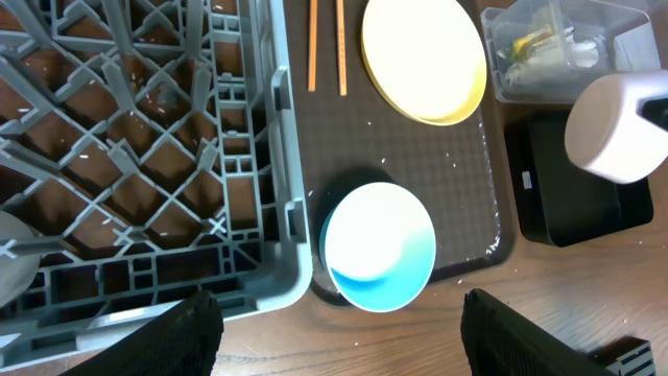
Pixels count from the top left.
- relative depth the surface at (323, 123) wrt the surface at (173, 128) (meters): 0.08
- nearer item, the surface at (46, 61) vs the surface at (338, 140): surface at (46, 61)
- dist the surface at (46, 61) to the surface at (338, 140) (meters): 0.25
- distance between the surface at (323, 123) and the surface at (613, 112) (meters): 0.28
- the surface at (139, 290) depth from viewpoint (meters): 0.26
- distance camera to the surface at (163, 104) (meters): 0.29
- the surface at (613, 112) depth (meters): 0.32
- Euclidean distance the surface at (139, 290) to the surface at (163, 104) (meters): 0.15
